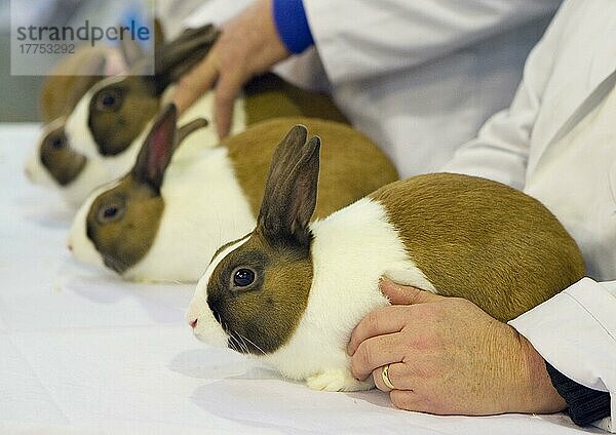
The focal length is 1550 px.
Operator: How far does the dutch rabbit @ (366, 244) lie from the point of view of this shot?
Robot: 1.11 m
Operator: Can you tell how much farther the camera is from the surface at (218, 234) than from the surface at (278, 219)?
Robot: 0.29 m
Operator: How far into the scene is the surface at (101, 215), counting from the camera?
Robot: 1.44 m
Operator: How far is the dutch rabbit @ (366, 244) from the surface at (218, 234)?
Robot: 0.30 m
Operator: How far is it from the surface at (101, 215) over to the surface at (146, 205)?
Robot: 0.05 m
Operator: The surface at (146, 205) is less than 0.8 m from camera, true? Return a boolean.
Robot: false
